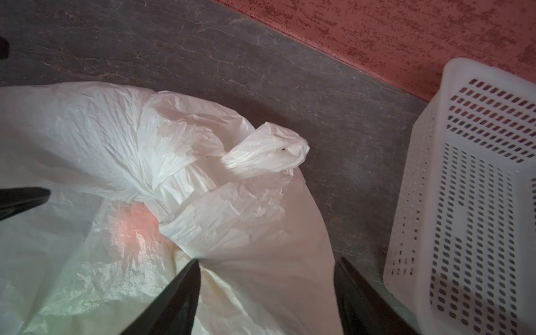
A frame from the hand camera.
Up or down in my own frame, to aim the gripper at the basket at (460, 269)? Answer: down
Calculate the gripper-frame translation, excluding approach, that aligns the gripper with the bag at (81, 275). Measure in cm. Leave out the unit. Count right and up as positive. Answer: -16.9, -7.3
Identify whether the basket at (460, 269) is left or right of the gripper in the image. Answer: right
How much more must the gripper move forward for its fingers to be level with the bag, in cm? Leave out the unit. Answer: 4.7
